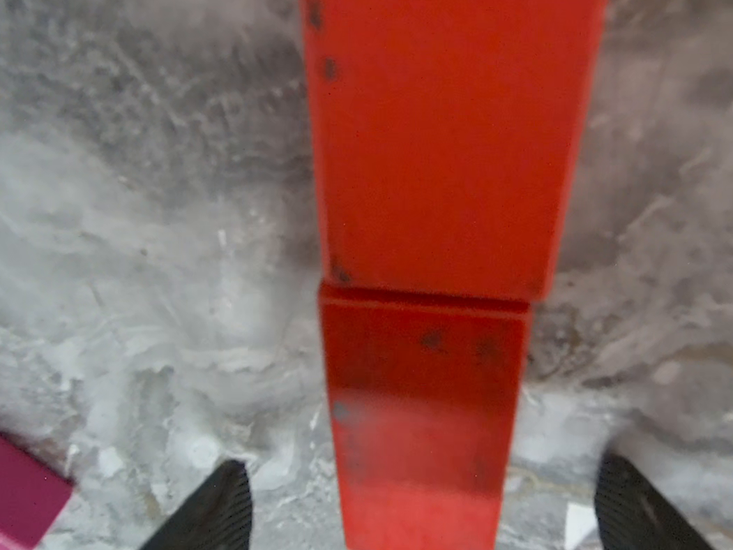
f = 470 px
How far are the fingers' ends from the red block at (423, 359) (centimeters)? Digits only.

4.5

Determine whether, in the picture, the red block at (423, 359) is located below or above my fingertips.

above

